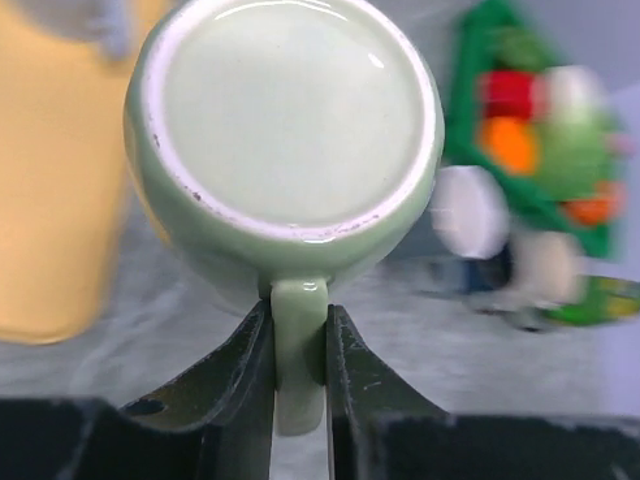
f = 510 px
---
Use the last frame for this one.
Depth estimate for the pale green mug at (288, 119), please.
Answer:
0.112 metres
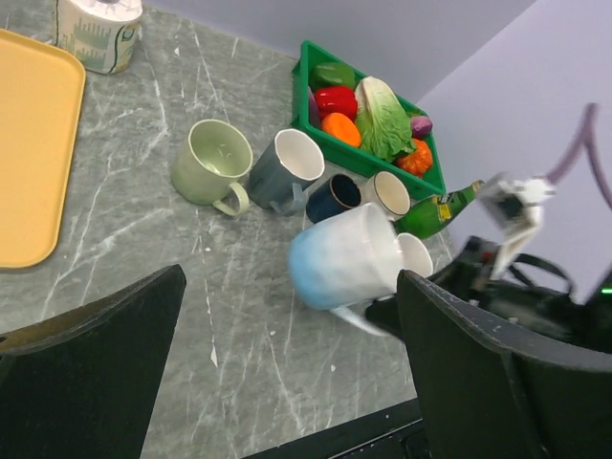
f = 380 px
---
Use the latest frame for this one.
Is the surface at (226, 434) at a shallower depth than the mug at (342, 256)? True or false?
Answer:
false
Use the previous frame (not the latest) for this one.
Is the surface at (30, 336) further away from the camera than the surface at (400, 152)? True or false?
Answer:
true
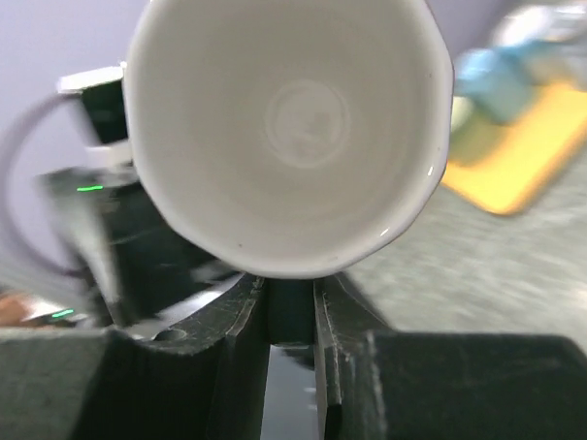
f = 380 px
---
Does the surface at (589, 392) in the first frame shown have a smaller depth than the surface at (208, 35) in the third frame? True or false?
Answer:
false
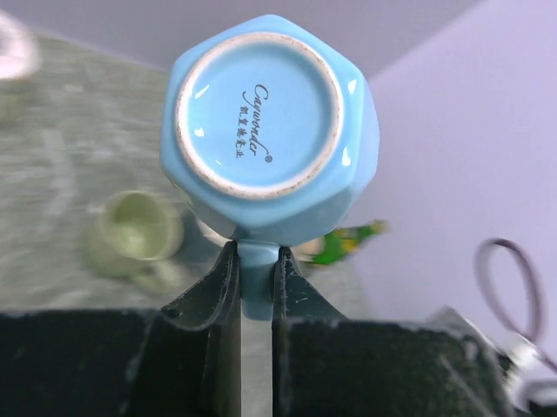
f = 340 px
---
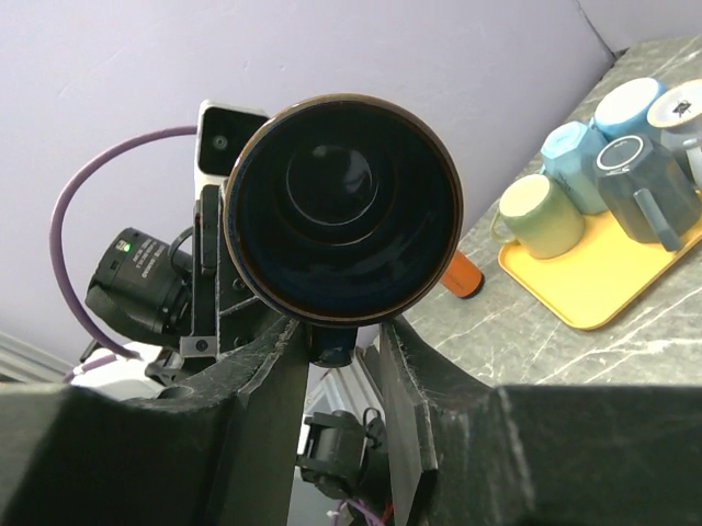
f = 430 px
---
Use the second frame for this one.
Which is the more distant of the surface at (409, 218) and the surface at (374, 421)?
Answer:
the surface at (409, 218)
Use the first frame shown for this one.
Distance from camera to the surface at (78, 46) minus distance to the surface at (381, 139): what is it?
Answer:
0.258 metres
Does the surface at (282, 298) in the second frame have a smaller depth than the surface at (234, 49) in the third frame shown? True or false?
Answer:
false
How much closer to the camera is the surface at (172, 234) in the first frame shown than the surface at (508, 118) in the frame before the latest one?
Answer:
0.588 metres
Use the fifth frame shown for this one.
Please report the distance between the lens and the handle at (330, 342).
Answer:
0.135 metres
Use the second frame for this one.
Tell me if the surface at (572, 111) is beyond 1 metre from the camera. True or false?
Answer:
false
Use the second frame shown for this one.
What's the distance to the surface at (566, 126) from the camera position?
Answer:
0.723 metres
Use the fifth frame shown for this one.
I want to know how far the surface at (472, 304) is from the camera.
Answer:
0.666 metres
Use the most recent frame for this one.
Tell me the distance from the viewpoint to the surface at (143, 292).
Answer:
0.276 metres
